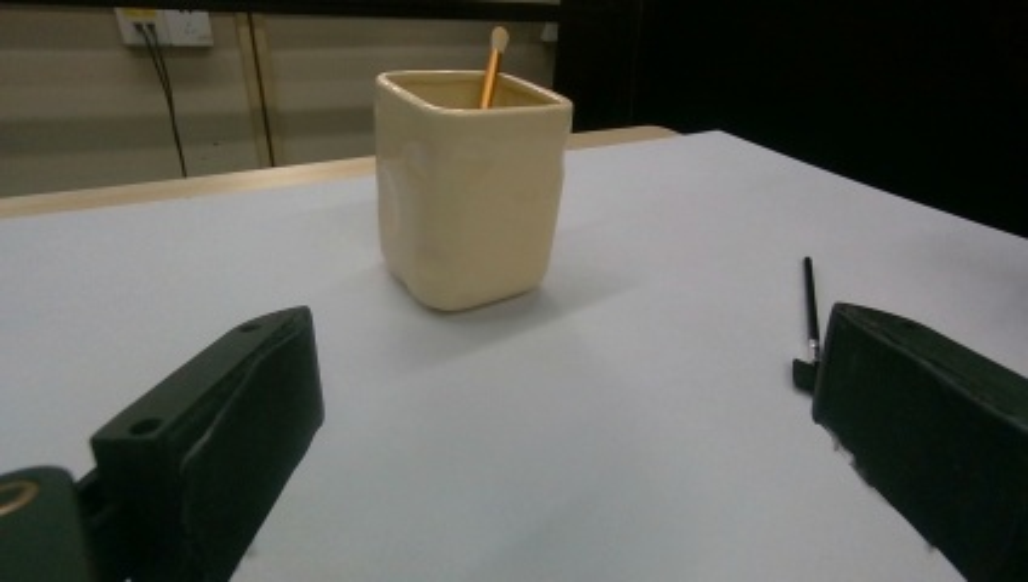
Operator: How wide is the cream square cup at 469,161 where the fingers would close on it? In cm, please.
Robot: 9.6
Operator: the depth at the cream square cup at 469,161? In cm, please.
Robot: 23.3
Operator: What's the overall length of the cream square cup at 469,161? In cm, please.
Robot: 13.5
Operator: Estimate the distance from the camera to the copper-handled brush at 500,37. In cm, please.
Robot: 29.5
